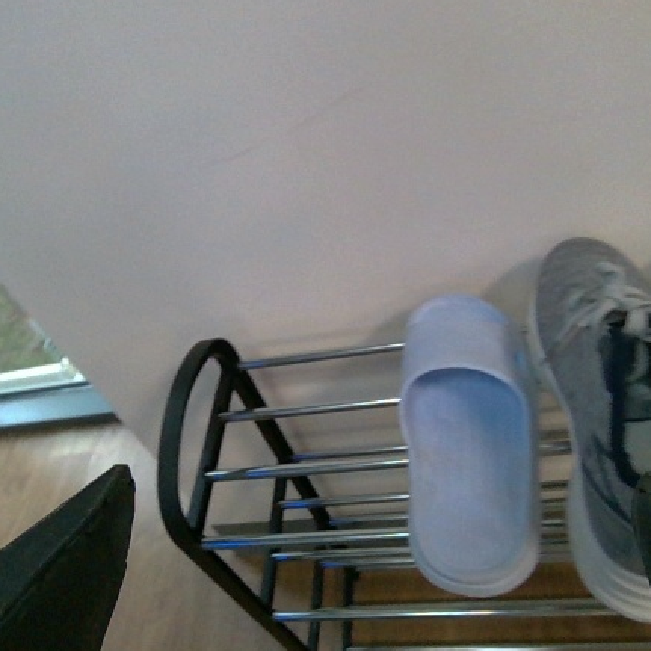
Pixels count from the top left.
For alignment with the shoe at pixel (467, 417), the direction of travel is right.
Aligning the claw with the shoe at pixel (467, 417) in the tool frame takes 8.2 cm right and 17.7 cm down.
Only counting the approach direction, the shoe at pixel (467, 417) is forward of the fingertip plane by 26.1 cm.
